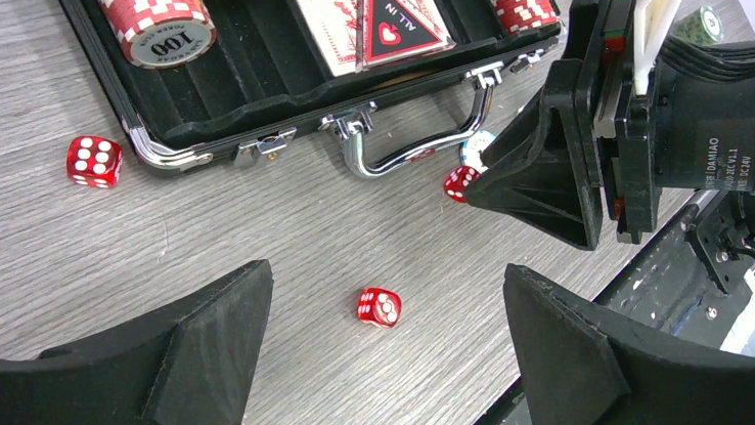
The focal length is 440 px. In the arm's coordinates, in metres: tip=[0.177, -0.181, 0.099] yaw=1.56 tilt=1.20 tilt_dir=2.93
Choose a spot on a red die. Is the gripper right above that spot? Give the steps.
Red die: at (94, 159)
Going straight down, the gripper lands at: (305, 295)
Error right in the image ~ -0.099 m
Error up in the image ~ 0.049 m
Image right, in the arm's axes = (cos(yaw), sin(yaw)) = (cos(1.56), sin(1.56)) = (0.011, 1.000)
Image up, in the arm's axes = (-sin(yaw), cos(yaw)) = (-1.000, 0.011)
Move = error right * image right + error up * image up = -0.099 * (0.011, 1.000) + 0.049 * (-1.000, 0.011) = (-0.050, -0.098) m
Target = tip + move = (0.177, -0.181) + (-0.050, -0.098) = (0.127, -0.279) m
Distance to move = sqrt((-0.050)**2 + (-0.098)**2) = 0.110 m
Lined up (within 0.02 m)? 0.110 >= 0.02, so no
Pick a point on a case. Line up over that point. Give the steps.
Case: at (203, 127)
Going straight down, the gripper lands at: (305, 295)
Error right in the image ~ -0.060 m
Error up in the image ~ 0.063 m
Image right, in the arm's axes = (cos(yaw), sin(yaw)) = (cos(1.56), sin(1.56)) = (0.011, 1.000)
Image up, in the arm's axes = (-sin(yaw), cos(yaw)) = (-1.000, 0.011)
Move = error right * image right + error up * image up = -0.060 * (0.011, 1.000) + 0.063 * (-1.000, 0.011) = (-0.064, -0.059) m
Target = tip + move = (0.177, -0.181) + (-0.064, -0.059) = (0.113, -0.240) m
Distance to move = sqrt((-0.064)**2 + (-0.059)**2) = 0.087 m
Already lined up (within 0.02 m)? 0.087 >= 0.02, so no
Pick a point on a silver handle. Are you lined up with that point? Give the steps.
Silver handle: at (350, 123)
Going straight down, the gripper lands at: (305, 295)
Error right in the image ~ 0.009 m
Error up in the image ~ 0.084 m
Image right, in the arm's axes = (cos(yaw), sin(yaw)) = (cos(1.56), sin(1.56)) = (0.011, 1.000)
Image up, in the arm's axes = (-sin(yaw), cos(yaw)) = (-1.000, 0.011)
Move = error right * image right + error up * image up = 0.009 * (0.011, 1.000) + 0.084 * (-1.000, 0.011) = (-0.084, 0.010) m
Target = tip + move = (0.177, -0.181) + (-0.084, 0.010) = (0.093, -0.171) m
Distance to move = sqrt((-0.084)**2 + 0.010**2) = 0.085 m
Lined up (within 0.02 m)? 0.085 >= 0.02, so no
